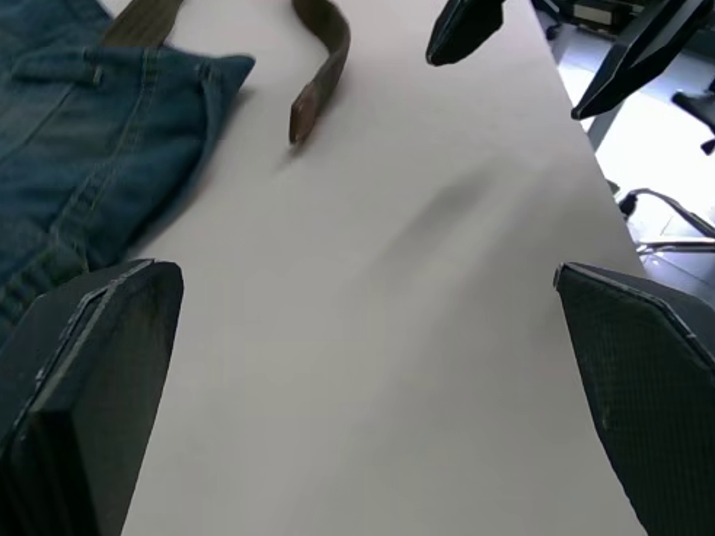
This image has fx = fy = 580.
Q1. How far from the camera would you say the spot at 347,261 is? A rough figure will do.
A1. 28 cm.

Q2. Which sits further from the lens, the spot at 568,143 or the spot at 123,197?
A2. The spot at 568,143.

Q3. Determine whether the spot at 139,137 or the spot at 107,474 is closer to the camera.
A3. The spot at 107,474.

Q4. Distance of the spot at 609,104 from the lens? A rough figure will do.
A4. 24 cm.

